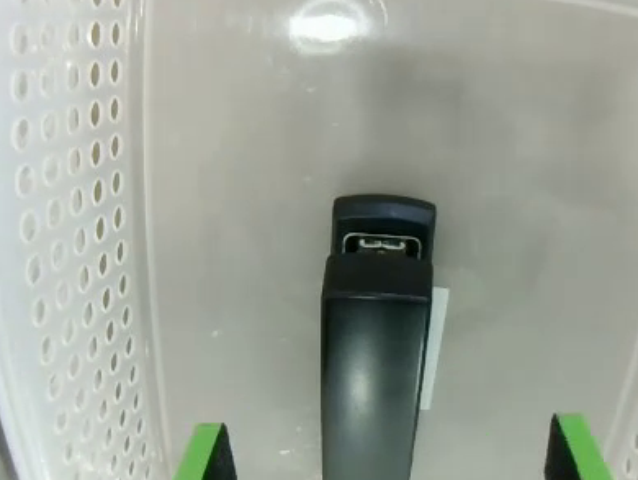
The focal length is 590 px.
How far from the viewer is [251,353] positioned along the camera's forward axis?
0.21 meters

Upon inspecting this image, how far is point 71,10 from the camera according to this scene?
145mm

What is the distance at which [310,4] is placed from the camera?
17.3 cm

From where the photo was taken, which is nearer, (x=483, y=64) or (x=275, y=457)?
(x=483, y=64)

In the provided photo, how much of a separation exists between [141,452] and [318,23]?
172 millimetres

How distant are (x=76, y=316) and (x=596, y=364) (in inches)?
7.07

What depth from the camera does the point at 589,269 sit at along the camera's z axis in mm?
187

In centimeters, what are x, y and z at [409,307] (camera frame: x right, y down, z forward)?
(2.2, 1.6, 14.2)

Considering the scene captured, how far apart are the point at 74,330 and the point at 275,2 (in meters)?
0.12

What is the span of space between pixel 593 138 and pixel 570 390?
0.309 feet

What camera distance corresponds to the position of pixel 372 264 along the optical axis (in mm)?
151

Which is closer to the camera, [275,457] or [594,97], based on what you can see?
[594,97]

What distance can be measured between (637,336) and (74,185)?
7.70 inches

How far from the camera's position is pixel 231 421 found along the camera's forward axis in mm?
225

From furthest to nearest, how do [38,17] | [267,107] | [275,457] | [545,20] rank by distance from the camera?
[275,457], [267,107], [545,20], [38,17]

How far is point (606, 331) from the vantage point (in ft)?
0.64

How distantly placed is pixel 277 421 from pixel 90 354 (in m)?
0.08

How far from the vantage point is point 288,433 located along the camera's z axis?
0.732 ft

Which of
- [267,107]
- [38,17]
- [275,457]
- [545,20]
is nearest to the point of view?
[38,17]

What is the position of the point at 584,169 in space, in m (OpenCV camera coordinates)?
(0.085, -0.023, 0.177)

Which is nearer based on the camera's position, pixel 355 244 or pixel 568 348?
pixel 355 244

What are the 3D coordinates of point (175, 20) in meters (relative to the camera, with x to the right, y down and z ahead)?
(-0.047, -0.070, 0.180)

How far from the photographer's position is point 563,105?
0.17m
